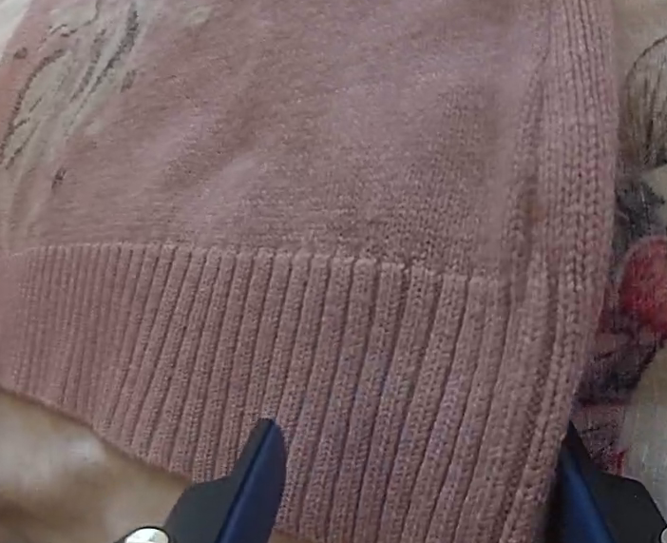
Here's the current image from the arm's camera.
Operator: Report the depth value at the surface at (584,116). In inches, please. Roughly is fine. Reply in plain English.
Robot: The surface at (584,116) has a depth from the camera of 4 in.
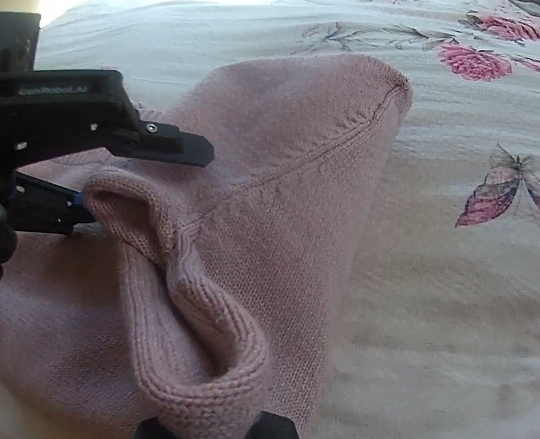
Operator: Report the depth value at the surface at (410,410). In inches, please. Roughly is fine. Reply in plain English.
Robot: The surface at (410,410) has a depth from the camera of 6 in.
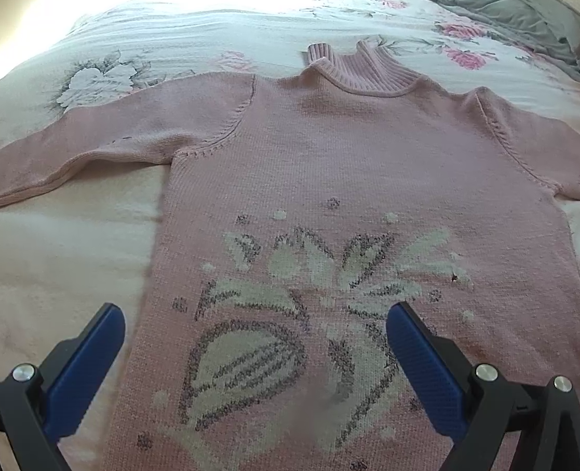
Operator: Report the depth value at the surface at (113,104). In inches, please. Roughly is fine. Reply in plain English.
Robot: The surface at (113,104) has a depth from the camera of 13 in.
